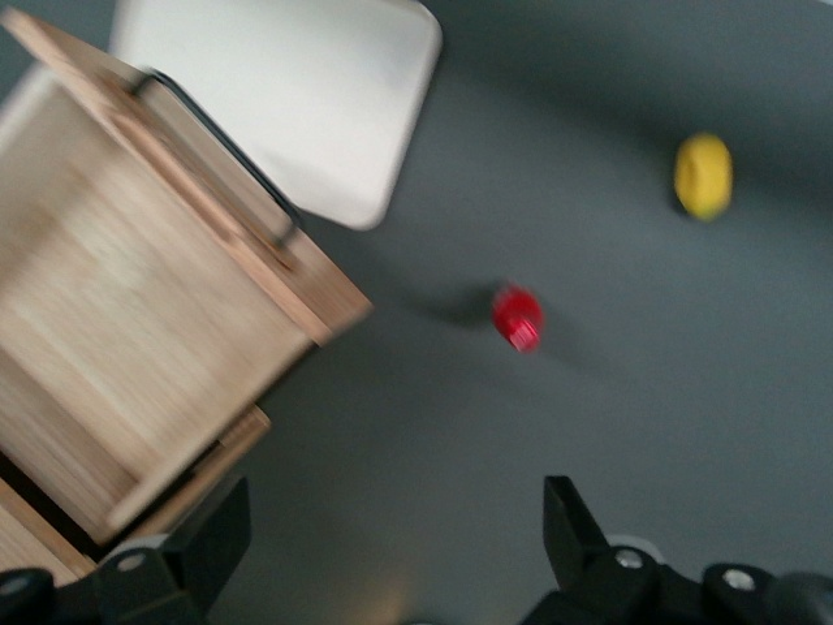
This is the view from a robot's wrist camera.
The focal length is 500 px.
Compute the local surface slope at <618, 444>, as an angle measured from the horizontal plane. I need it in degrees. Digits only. 0
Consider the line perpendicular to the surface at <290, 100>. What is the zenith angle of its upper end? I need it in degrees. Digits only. 1
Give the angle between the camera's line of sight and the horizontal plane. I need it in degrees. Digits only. 77
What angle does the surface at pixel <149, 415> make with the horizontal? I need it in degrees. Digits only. 5
